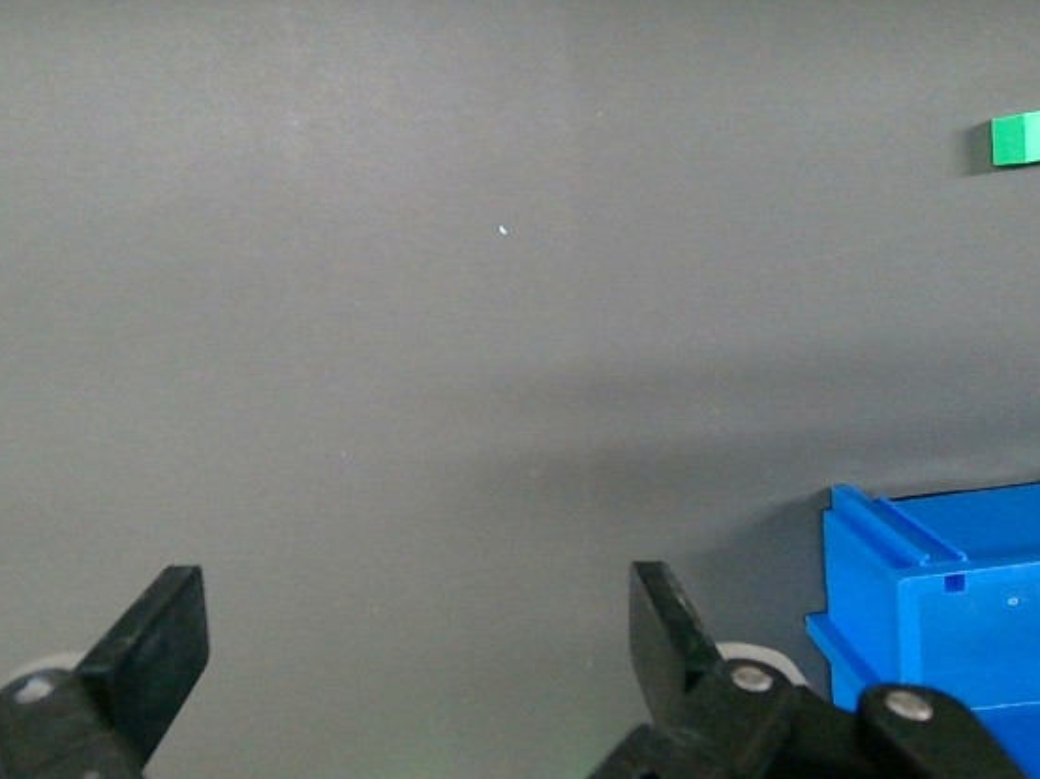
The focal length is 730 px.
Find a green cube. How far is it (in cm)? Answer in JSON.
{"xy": [1025, 139], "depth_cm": 53.2}
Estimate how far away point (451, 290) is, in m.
0.579
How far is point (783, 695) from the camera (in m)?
0.101
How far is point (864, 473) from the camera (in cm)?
60.2
